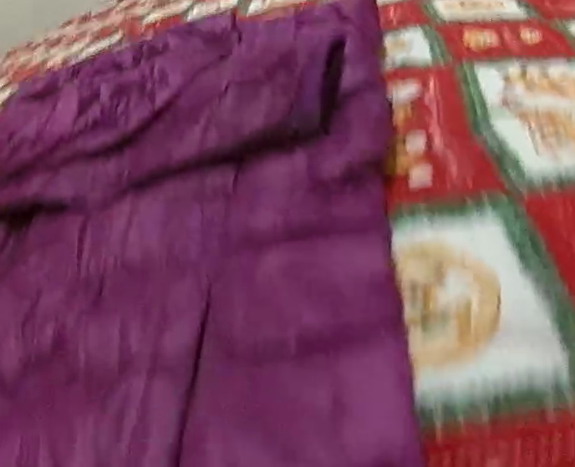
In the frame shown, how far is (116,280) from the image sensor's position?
0.902ft

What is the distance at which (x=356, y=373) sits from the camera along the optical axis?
0.629 feet

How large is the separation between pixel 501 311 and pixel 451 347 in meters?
0.030

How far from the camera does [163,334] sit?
23.1cm

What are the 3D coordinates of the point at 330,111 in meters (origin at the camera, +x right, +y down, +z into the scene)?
(0.026, -0.078, 0.318)

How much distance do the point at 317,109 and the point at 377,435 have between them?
0.207 m

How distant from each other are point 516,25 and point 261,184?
32.8cm

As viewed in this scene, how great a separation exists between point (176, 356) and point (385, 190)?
0.150 m

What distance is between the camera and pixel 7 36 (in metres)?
1.682

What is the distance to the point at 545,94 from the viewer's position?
13.08 inches

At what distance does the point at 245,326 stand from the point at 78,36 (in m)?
0.997

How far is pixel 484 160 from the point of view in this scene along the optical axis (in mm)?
289

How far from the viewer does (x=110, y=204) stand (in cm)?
33.9

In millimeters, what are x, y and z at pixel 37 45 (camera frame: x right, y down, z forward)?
(-634, -507, 1138)

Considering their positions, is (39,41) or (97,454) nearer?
(97,454)

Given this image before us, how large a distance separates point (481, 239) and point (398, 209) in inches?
2.00

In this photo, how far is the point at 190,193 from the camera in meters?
0.312

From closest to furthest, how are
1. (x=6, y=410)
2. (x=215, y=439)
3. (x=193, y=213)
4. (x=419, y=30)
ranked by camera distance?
(x=215, y=439)
(x=6, y=410)
(x=193, y=213)
(x=419, y=30)

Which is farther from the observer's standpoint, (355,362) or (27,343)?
(27,343)

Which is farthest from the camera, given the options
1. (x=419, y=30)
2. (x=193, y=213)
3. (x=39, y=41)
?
(x=39, y=41)

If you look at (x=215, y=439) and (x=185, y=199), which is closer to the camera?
(x=215, y=439)

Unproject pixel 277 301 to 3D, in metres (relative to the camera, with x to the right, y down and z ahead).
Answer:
(-0.004, 0.030, 0.228)

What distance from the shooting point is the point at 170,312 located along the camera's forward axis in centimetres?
24.0
